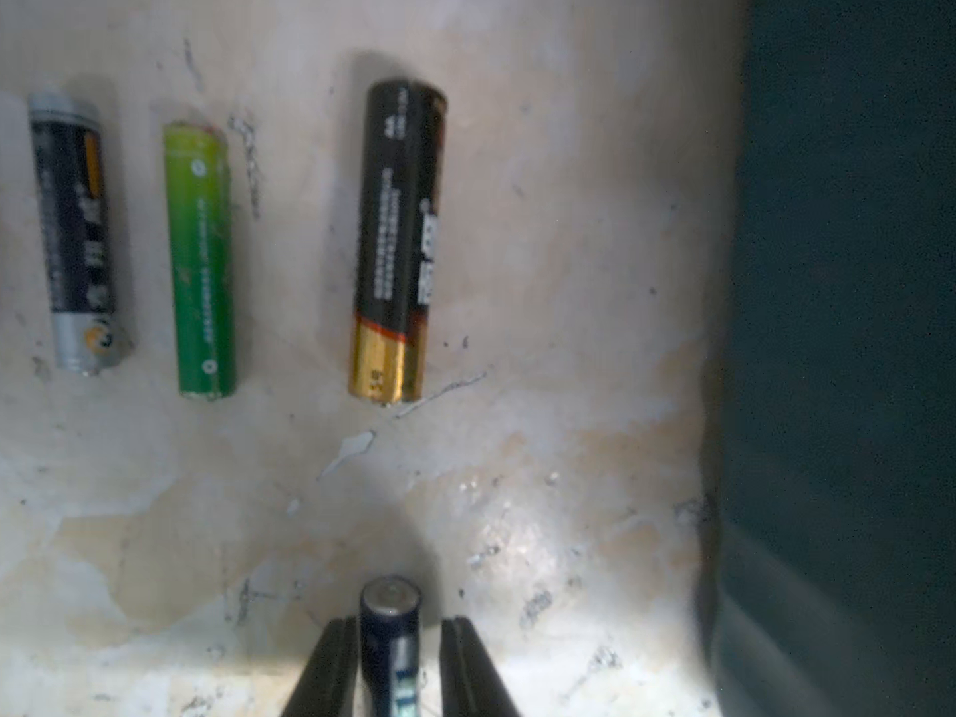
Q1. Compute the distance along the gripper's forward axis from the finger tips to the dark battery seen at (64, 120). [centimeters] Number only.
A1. 2.0

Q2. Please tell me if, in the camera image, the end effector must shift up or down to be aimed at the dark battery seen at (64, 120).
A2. up

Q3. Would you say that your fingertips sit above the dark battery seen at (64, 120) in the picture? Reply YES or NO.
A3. NO.

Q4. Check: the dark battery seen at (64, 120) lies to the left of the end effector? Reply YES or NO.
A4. YES.

